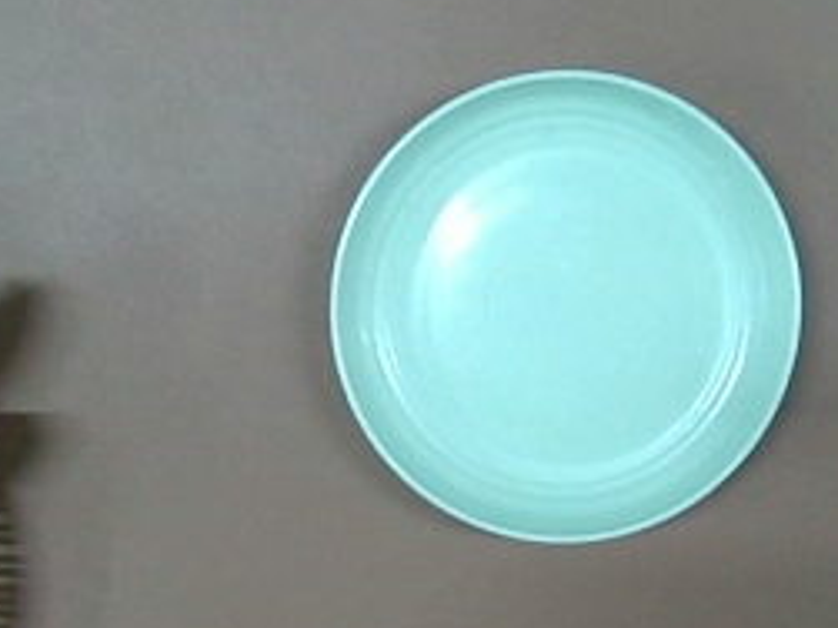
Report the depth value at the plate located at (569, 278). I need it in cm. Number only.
56.5

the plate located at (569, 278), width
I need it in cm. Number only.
19.8

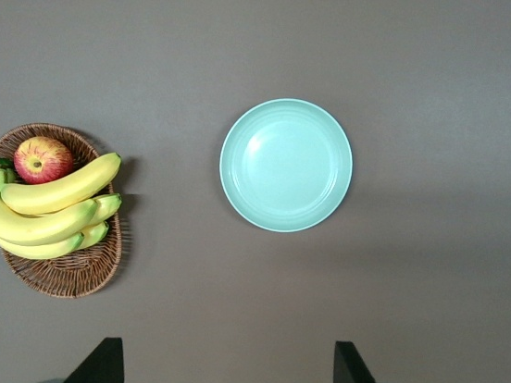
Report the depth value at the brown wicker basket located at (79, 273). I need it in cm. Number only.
60.3

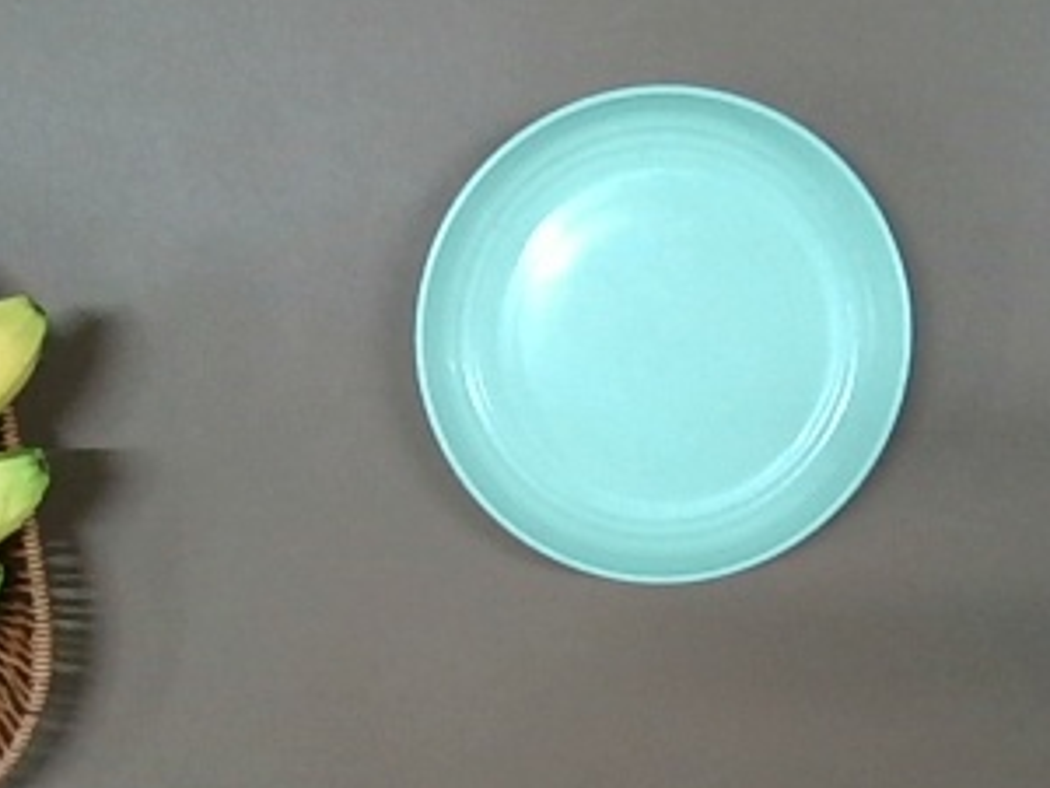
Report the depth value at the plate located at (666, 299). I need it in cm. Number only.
56.2

